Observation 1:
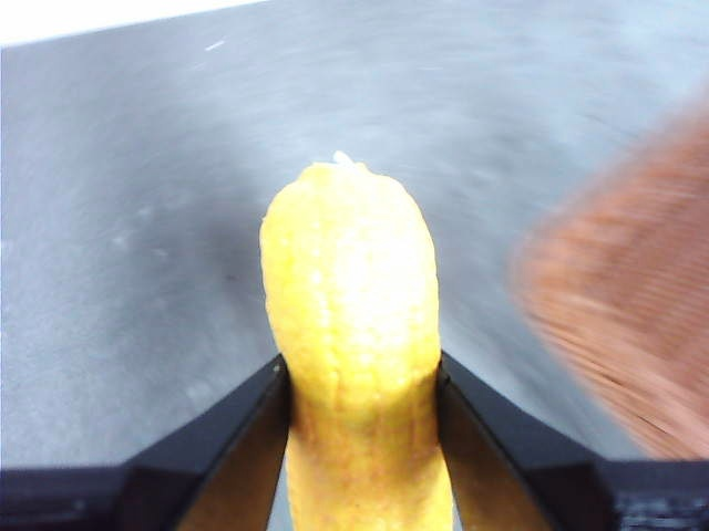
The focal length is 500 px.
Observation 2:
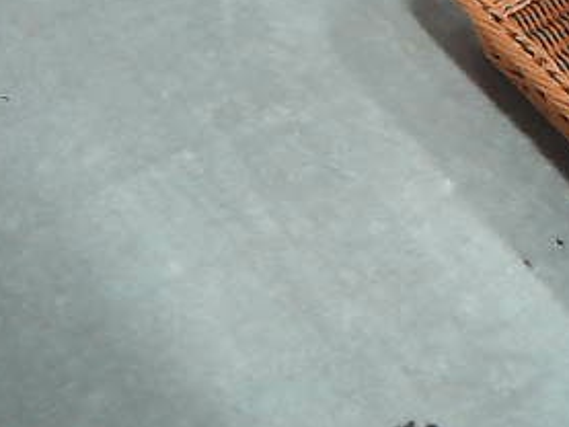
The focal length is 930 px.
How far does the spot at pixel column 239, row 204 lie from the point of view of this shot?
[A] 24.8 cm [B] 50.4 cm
[B]
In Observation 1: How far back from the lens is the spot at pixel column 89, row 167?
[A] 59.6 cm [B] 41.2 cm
[B]
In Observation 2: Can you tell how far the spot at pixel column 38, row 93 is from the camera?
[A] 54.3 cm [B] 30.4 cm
[A]
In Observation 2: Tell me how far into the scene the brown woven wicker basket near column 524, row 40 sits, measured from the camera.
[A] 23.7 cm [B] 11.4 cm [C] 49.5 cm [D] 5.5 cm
[C]
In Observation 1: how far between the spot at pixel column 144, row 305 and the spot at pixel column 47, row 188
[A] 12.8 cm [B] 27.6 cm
[A]
